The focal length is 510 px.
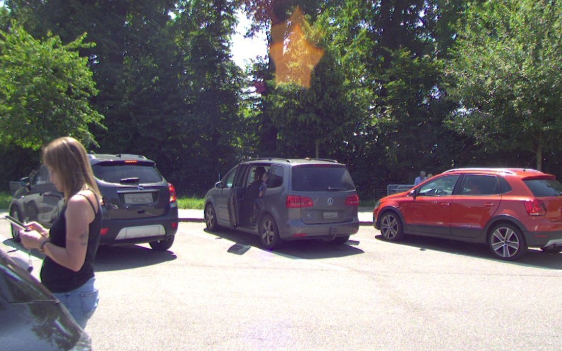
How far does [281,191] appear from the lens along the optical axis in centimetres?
902

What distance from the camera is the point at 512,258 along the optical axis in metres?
8.39

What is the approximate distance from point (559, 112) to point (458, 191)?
32.1 ft

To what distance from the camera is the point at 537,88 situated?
653 inches

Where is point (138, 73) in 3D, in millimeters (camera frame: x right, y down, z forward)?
(-7443, -5118, 25920)

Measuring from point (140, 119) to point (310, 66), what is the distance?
12.1 meters

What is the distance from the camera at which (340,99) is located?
58.4ft

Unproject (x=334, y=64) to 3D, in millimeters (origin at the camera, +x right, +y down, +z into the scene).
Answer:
(1914, -3893, 18366)

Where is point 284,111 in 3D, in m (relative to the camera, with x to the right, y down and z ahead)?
(0.11, -2.28, 18.56)

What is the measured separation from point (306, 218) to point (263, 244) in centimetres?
112

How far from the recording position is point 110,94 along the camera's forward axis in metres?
26.1

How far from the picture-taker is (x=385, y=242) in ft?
32.6

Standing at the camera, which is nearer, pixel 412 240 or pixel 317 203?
pixel 317 203

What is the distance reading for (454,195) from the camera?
9.33 m

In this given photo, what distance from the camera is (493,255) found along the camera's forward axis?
28.8ft

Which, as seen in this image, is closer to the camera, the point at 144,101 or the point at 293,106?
the point at 293,106

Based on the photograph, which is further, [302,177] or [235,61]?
[235,61]

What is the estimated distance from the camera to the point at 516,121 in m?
18.2

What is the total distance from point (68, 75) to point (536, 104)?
17018 mm

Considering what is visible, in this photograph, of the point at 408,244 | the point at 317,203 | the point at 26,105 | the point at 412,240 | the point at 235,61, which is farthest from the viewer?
the point at 235,61

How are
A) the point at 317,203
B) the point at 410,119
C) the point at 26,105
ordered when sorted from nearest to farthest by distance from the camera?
1. the point at 317,203
2. the point at 26,105
3. the point at 410,119

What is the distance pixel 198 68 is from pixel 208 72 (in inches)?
207

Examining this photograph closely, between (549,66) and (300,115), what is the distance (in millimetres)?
7997
